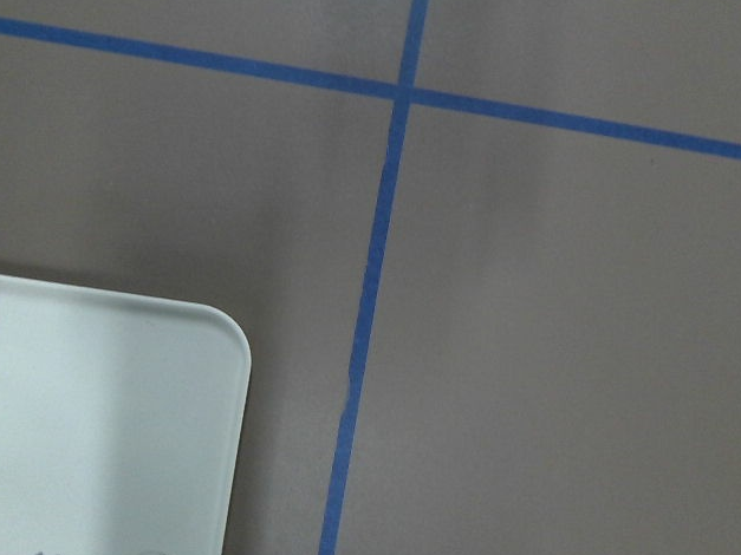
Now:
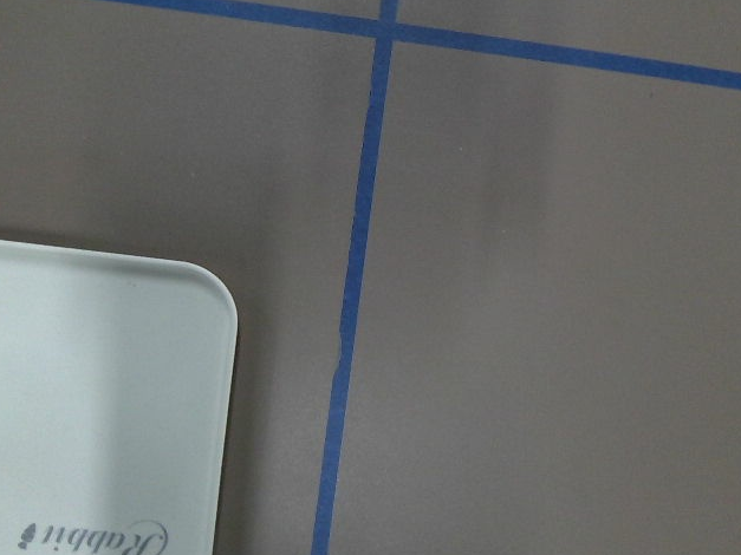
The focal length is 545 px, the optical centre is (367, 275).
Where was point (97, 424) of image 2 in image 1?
[109, 457]
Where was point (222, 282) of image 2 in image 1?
[239, 326]
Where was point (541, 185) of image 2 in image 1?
[545, 243]
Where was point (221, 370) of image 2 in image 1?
[233, 408]
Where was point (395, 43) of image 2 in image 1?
[412, 105]
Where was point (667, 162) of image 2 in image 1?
[663, 226]
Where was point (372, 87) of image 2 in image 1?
[389, 145]
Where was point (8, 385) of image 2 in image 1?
[25, 416]
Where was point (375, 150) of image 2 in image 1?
[389, 204]
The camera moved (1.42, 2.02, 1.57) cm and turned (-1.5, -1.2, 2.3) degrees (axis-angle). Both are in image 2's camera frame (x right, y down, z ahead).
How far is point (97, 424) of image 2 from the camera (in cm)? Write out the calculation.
Match in image 1: (109, 457)
Lens distortion: small
With the camera's turn undone = (109, 457) rotated by (1.5, 1.2, -2.3) degrees = (132, 449)
Disparity in x = 132 - 97 = 35 px
Pixels from centre = 132 - 367 = -235 px
Depth = (focal length · move right - pixels from centre · move ahead) / disparity = (545 · 1.42 - (-235) · 1.57) / 35 = (773.9 - (-368.95)) / 35 = 1142.85 / 35 = 32.7 cm
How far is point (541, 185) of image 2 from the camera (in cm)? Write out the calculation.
Match in image 1: (545, 243)
Lens distortion: small
With the camera's turn undone = (545, 243) rotated by (1.5, 1.2, -2.3) degrees = (556, 221)
Disparity in y = 221 - 185 = 36 px
Pixels from centre = 221 - 275 = -54 px
Depth = (focal length · move down - pixels from centre · move ahead) / disparity = (545 · 2.02 - (-54) · 1.57) / 36 = (1100.9 - (-84.78)) / 36 = 1185.68 / 36 = 32.9 cm
